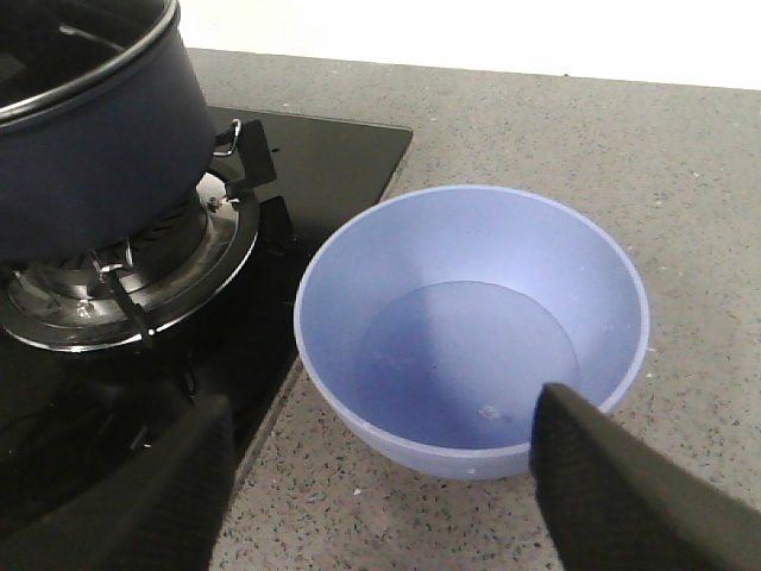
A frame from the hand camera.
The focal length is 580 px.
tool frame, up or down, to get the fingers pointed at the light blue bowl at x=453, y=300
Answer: down
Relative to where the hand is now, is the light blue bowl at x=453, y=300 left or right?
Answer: right
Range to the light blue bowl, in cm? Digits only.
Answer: 32.5
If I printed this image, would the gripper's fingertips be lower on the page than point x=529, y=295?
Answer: yes
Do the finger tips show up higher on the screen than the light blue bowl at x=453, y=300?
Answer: no
